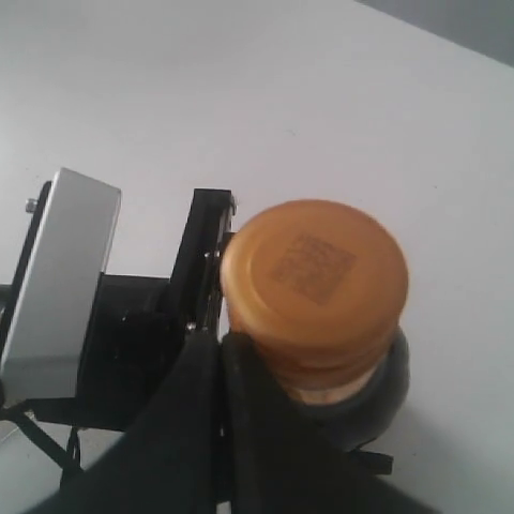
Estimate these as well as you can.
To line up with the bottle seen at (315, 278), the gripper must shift right.
